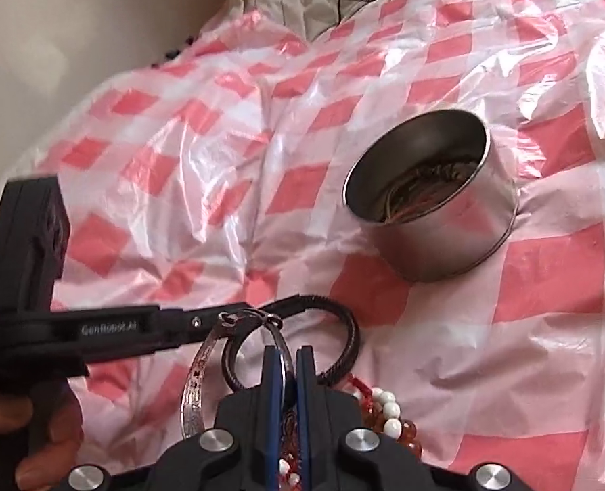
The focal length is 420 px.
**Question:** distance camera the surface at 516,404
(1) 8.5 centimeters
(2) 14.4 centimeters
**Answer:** 2

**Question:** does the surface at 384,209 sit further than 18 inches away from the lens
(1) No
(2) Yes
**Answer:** 1

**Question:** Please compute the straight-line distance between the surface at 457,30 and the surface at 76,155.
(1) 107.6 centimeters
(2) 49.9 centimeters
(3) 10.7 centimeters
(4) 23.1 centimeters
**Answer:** 2

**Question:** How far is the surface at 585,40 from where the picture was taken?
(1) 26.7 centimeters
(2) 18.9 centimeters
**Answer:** 1

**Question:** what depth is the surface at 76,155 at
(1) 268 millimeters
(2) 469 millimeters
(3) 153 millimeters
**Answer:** 2

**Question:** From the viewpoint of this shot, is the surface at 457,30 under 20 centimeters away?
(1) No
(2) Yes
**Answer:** 1

